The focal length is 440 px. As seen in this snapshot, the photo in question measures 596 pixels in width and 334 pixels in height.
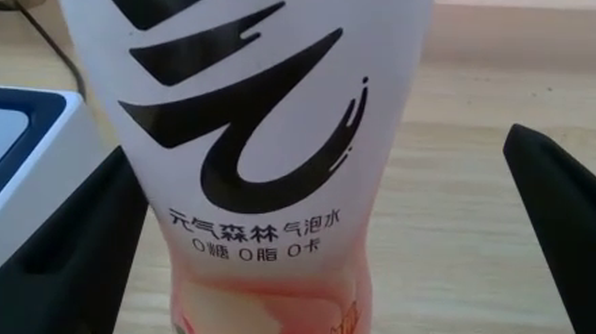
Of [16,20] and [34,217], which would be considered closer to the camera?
[34,217]

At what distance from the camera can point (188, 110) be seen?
0.062 m

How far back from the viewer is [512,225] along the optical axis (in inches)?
8.85

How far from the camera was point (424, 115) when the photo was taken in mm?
297

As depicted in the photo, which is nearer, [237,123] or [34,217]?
[237,123]

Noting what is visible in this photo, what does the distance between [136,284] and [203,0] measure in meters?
0.178

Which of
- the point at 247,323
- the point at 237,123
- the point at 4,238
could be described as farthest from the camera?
the point at 4,238

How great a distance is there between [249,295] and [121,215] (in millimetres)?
33

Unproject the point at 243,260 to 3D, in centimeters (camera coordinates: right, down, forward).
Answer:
(-1.1, 1.9, 9.1)

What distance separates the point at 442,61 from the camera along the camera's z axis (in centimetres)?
34.9

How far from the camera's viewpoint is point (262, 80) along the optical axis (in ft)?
0.194

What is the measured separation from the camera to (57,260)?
81mm

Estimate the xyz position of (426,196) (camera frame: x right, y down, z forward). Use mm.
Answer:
(69, 16, 240)

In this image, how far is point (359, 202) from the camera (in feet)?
0.293

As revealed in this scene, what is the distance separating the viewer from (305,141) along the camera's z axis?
2.67 inches

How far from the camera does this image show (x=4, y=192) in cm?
16.1

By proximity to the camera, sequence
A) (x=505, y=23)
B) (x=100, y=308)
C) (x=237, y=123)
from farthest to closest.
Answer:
(x=505, y=23) > (x=100, y=308) > (x=237, y=123)

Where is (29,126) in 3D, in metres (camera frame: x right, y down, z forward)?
(-0.112, -0.017, 0.185)

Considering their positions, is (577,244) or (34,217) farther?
(34,217)

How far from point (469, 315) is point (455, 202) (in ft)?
0.219

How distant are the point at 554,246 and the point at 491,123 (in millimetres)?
208

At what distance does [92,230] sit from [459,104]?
10.66 inches

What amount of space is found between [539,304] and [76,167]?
8.27 inches
